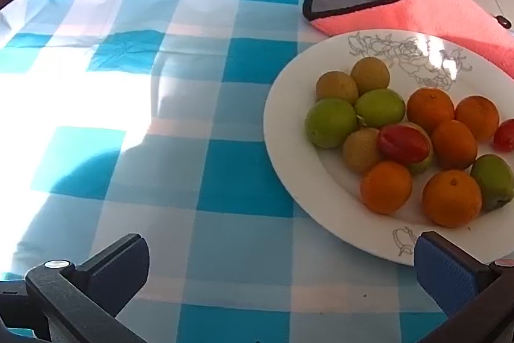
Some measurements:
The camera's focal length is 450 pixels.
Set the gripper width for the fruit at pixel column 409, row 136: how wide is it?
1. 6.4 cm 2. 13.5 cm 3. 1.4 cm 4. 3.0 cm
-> 4
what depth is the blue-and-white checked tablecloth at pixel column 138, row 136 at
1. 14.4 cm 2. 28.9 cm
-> 2
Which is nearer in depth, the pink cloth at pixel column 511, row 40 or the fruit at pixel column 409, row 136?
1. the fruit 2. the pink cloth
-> 1
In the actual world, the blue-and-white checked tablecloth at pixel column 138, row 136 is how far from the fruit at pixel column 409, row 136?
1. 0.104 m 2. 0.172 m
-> 2
